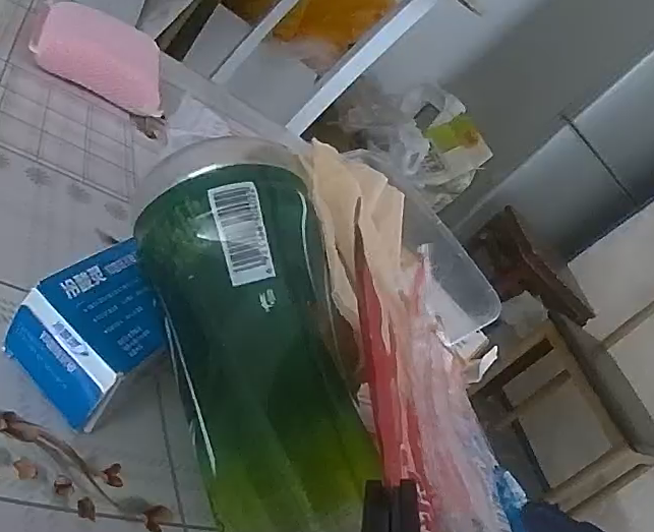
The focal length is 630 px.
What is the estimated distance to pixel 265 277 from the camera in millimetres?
197

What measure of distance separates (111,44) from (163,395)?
272 millimetres

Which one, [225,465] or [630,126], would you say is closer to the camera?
[225,465]

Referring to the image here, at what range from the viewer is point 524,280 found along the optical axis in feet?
5.131

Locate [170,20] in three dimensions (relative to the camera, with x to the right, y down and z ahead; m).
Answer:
(-0.355, -0.550, 1.292)

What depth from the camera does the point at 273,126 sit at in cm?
61.6

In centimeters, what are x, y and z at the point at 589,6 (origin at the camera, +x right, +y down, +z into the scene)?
(89.4, -94.9, 194.5)

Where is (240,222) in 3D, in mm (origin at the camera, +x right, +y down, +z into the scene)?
(-28, -14, 201)

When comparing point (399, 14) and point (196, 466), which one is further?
point (399, 14)

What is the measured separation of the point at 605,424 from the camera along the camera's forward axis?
121.7 cm

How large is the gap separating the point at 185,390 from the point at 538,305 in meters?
1.522

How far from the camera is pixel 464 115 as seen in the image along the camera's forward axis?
206.5cm

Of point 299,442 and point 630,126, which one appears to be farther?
point 630,126

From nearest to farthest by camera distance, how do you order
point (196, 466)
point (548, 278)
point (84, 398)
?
point (84, 398) → point (196, 466) → point (548, 278)

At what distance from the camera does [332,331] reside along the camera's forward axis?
20.3cm

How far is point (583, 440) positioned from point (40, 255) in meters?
1.734

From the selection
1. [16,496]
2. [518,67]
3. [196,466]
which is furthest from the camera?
[518,67]

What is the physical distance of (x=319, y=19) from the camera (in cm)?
172.0

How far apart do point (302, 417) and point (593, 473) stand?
1230 millimetres

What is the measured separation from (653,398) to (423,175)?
3.220 ft

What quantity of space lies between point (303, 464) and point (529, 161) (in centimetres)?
186.9

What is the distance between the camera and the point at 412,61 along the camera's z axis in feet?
7.414

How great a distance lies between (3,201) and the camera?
26.5cm
